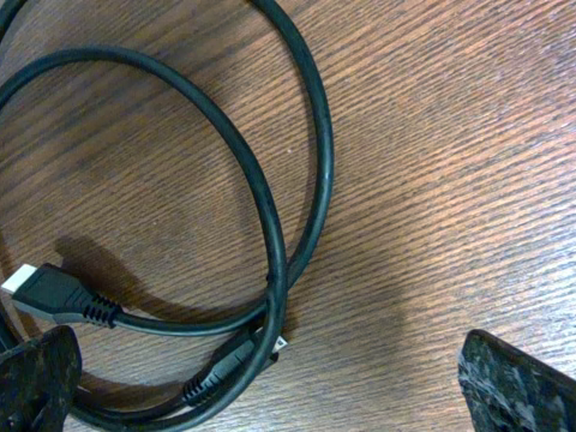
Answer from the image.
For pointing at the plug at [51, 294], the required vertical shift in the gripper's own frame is down.
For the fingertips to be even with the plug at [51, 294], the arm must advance 60 mm.
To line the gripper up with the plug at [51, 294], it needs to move 92 mm to the left.
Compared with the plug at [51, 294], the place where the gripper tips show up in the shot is lower.
